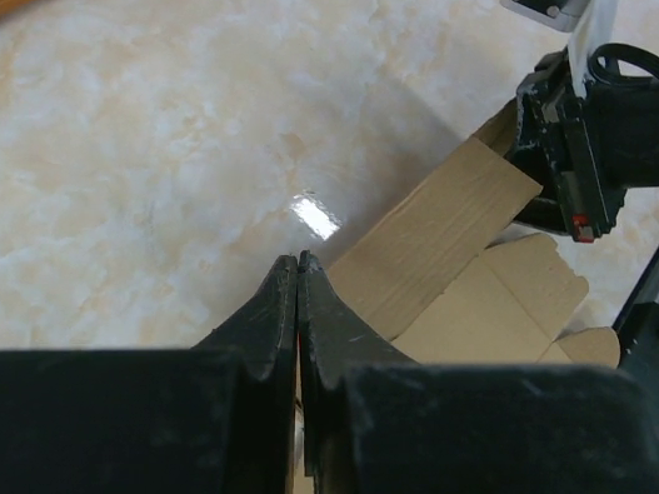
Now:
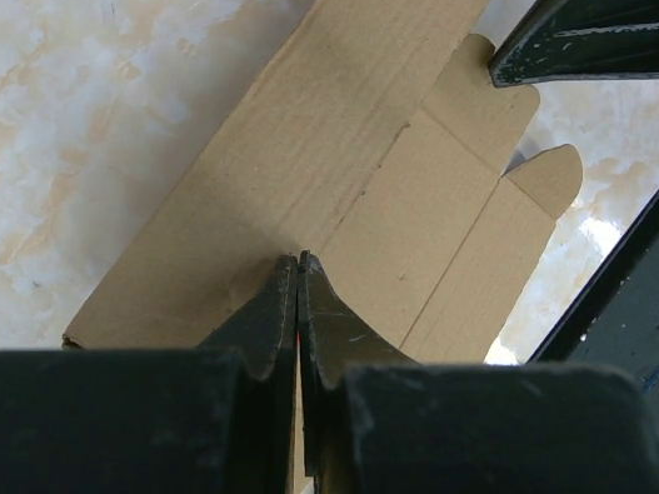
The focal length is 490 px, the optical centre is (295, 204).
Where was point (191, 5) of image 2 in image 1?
[207, 235]
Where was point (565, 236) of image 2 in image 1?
hidden
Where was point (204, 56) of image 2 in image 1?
[218, 271]
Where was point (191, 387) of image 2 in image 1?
on the gripper
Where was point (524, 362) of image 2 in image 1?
on the gripper
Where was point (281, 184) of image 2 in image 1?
hidden
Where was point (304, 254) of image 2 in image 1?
on the gripper
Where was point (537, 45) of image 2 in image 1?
moved
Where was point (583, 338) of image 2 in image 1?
hidden
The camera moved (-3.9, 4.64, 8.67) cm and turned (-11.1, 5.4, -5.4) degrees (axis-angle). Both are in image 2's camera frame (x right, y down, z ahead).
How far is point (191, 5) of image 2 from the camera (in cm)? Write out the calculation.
In image 1: (207, 235)
Lens distortion: small
With the camera's turn undone = (207, 235) rotated by (11.1, -5.4, 5.4) degrees = (159, 128)
Shift in y = 128 − 5 = 123 px
Pixels from centre = 128 − 204 = -76 px
Depth = (focal length × move down − pixels from centre × move ahead) ÷ shift = (490 × 4.64 − (-76) × 8.67) ÷ 123 = (2273.6 − (-658.92)) ÷ 123 = 2932.52 ÷ 123 = 23.8 cm
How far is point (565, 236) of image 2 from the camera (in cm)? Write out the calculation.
In image 1: hidden, so can't triangulate
Depth ≈ 30.2 cm
